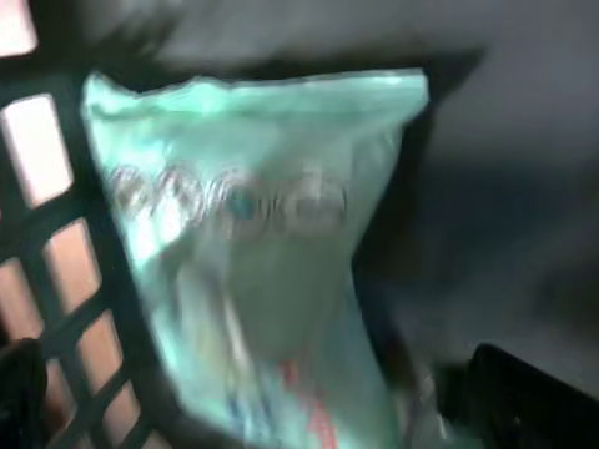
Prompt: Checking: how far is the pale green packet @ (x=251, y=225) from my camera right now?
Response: 3.2 in

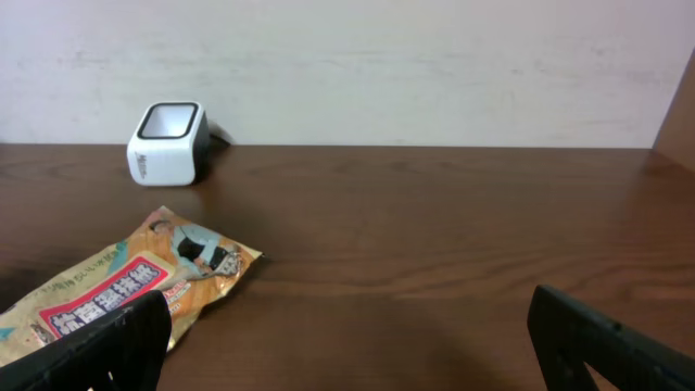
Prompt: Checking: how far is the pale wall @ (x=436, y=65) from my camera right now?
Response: 20.6 in

